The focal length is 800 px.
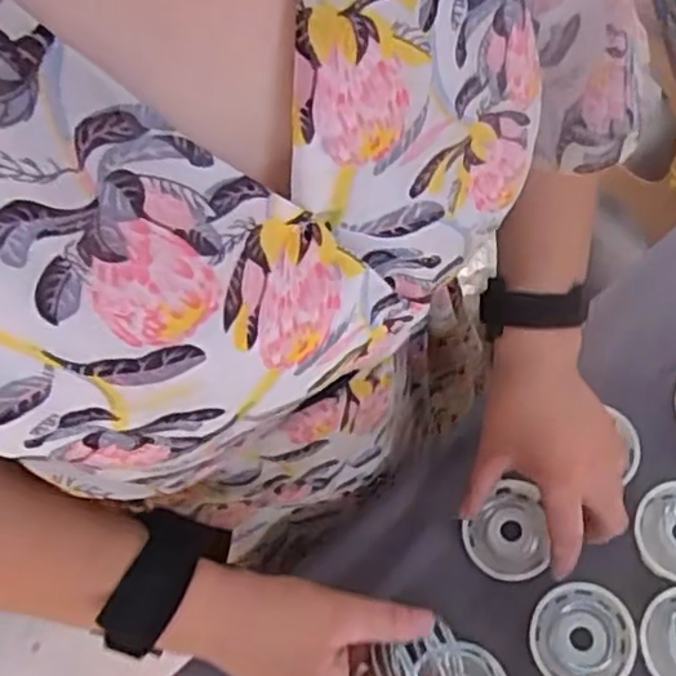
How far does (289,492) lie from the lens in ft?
1.620

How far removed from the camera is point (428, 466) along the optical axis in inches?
21.69

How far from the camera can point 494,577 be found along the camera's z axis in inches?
19.80

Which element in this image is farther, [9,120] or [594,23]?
[594,23]

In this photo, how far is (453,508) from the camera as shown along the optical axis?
20.75 inches

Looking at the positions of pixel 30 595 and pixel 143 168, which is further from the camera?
pixel 30 595

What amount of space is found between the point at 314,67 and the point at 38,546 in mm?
236

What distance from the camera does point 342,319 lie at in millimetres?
287

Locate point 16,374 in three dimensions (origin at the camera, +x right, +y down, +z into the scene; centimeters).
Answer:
(-9.2, 1.0, 24.5)

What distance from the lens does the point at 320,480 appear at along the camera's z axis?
505 mm

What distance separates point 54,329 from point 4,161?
52 mm

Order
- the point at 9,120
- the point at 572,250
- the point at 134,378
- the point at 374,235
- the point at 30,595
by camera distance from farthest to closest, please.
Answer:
the point at 572,250 → the point at 30,595 → the point at 374,235 → the point at 134,378 → the point at 9,120

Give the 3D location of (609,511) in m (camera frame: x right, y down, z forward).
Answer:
(0.154, 0.098, 0.443)

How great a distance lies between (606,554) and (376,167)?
35.0 cm

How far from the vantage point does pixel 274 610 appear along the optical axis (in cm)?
37.9

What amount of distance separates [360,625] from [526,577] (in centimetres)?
15.6

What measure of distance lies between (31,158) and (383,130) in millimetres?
109

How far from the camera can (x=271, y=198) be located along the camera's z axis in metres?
0.250

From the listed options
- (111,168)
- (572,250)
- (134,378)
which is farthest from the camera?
(572,250)

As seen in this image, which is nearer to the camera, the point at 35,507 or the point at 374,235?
the point at 374,235

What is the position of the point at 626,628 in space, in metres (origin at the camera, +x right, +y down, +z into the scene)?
(0.174, 0.175, 0.475)

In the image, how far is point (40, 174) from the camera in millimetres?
207

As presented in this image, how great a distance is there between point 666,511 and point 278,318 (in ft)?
1.140
